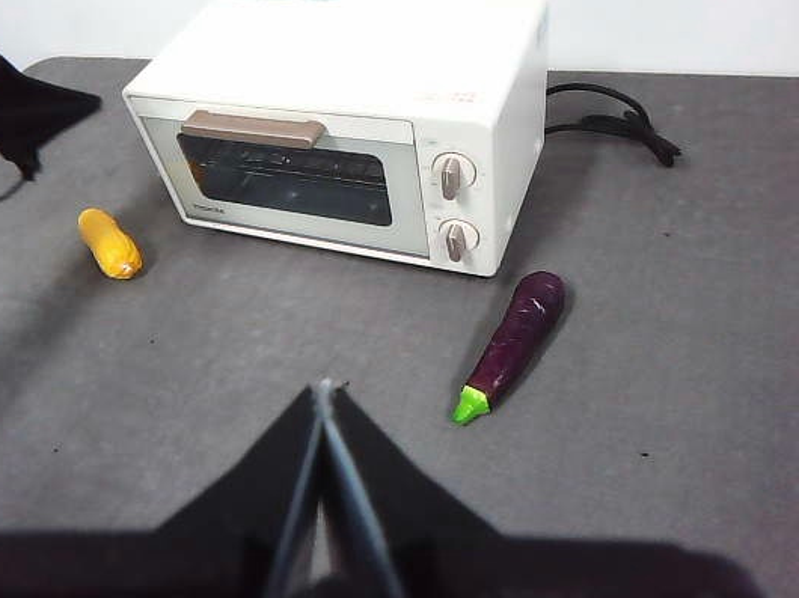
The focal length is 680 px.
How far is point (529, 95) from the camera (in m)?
0.630
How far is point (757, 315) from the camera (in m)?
0.593
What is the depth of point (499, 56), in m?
0.570
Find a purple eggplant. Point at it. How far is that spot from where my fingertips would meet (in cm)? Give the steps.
Where the fingertips would meet: pixel (328, 401), depth ≈ 13.4 cm
Purple eggplant: pixel (535, 306), depth ≈ 59.1 cm
Forward = object depth − fingertip depth = 59.1 − 13.4 = 45.7 cm
Right of the fingertips ≈ 18.0 cm
Down from the fingertips ≈ 0.5 cm
Distance = √(forward² + right² + down²) = √(45.7² + 18.0² + 0.5²) = 49.1 cm
